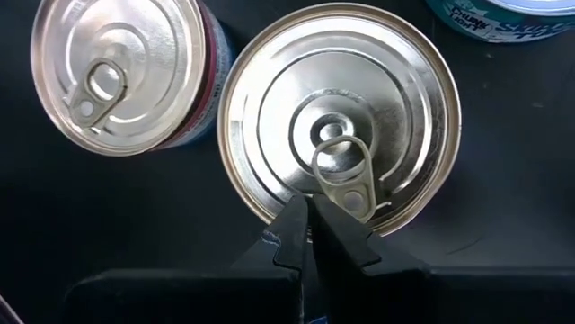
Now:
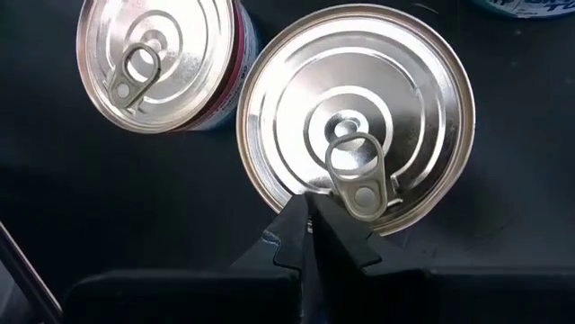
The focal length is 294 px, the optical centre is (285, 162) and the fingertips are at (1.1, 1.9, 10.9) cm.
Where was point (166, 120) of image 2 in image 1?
[137, 141]
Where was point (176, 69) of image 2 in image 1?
[145, 86]
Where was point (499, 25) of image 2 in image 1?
[473, 48]
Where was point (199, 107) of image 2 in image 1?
[171, 127]
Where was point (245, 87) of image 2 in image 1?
[225, 93]
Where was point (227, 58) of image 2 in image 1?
[199, 74]
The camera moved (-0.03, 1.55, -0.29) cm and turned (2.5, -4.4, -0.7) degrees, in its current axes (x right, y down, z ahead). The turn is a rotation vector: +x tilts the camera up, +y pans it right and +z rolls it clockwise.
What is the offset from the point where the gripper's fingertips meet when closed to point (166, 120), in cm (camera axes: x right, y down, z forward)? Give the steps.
In image 1: (137, 141)
Lens distortion: small
Without the rotation = (137, 141) rotated by (-2.5, 4.4, 0.7) degrees = (165, 153)
Parallax in y = 153 − 120 = 33 px
Pixels from centre = 153 − 162 = -9 px
Depth = (focal length × move down − pixels from centre × move ahead) / parallax = (294 × 1.55 − (-9) × (-0.29)) / 33 = (455.7 − 2.61) / 33 = 453.09 / 33 = 13.7 cm
Right of the camera = (x − centre x) × depth / focal length = (166 − 285) × 13.7 / 294 = -5.5 cm
Down from the camera = (y − centre y) × depth / focal length = (120 − 162) × 13.7 / 294 = -2.0 cm
From the fingertips = (right, down, depth) − fingertips = (-5.5, -2.0, 13.7) − (1.1, 1.9, 10.9) = (-6.6, -3.9, 2.8) cm
Between the fingers? no
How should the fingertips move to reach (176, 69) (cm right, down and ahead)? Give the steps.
In image 1: (145, 86)
Lens distortion: small
Without the rotation = (145, 86) rotated by (-2.5, 4.4, 0.7) degrees = (174, 100)
Parallax in y = 100 − 69 = 31 px
Pixels from centre = 100 − 162 = -62 px
Depth = (focal length × move down − pixels from centre × move ahead) / parallax = (294 × 1.55 − (-62) × (-0.29)) / 31 = (455.7 − 17.98) / 31 = 437.72 / 31 = 14.1 cm
Right of the camera = (x − centre x) × depth / focal length = (176 − 285) × 14.1 / 294 = -5.2 cm
Down from the camera = (y − centre y) × depth / focal length = (69 − 162) × 14.1 / 294 = -4.5 cm
From the fingertips = (right, down, depth) − fingertips = (-5.2, -4.5, 14.1) − (1.1, 1.9, 10.9) = (-6.3, -6.4, 3.2) cm
Between the fingers? no
